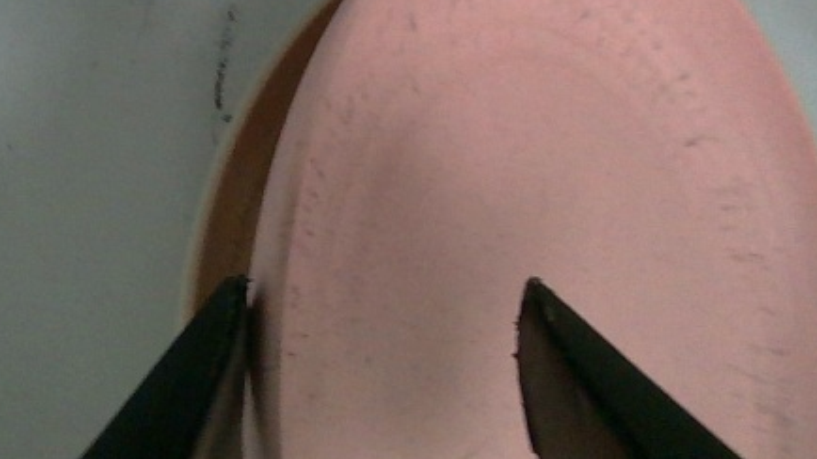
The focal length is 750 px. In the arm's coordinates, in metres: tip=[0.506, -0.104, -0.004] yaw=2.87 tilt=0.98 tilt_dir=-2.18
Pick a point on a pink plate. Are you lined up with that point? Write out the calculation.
Pink plate: pixel (541, 94)
Spot straight below the gripper: (187, 331)
Gap right in the picture ≈ 0.078 m
Gap up in the picture ≈ 0.061 m
Picture right, in the arm's axes = (cos(yaw), sin(yaw)) = (cos(2.87), sin(2.87)) = (-0.963, 0.268)
Picture up, in the arm's axes = (-sin(yaw), cos(yaw)) = (-0.268, -0.963)
Move = gap right * picture right + gap up * picture up = 0.078 * (-0.963, 0.268) + 0.061 * (-0.268, -0.963) = (-0.091, -0.038) m
Target = tip + move = (0.506, -0.104) + (-0.091, -0.038) = (0.415, -0.142) m
Length of the move = sqrt((-0.091)^2 + (-0.038)^2) = 0.099 m
Lined up (within 0.02 m)? 0.099 >= 0.02, so no
